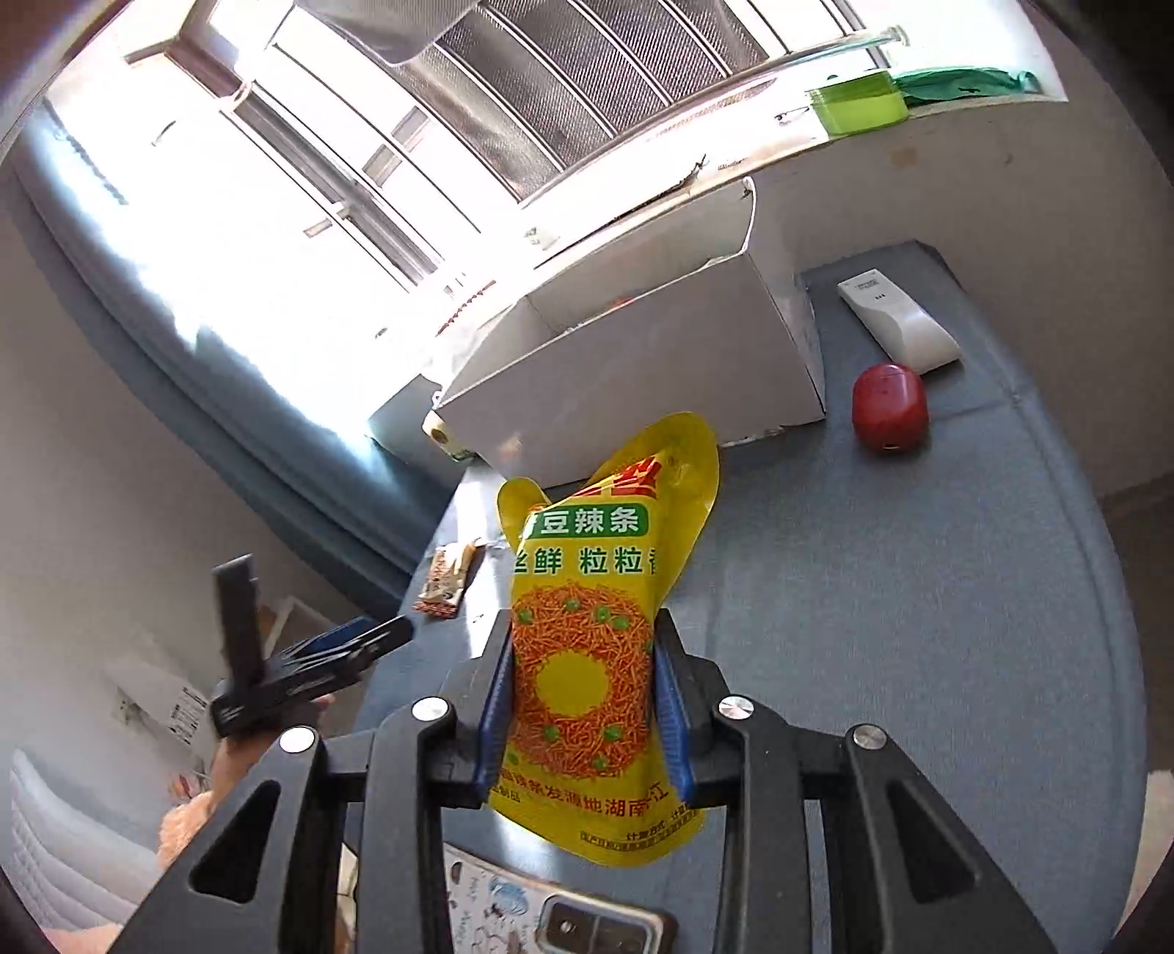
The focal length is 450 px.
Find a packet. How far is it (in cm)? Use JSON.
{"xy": [447, 577], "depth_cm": 39.6}
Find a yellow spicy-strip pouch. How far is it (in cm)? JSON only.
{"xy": [599, 609], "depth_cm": 10.4}
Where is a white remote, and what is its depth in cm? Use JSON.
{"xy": [897, 321], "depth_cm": 21.8}
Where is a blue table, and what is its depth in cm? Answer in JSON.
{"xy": [916, 624], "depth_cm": 15.0}
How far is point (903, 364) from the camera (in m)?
0.216
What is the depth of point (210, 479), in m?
0.812
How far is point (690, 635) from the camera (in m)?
0.226
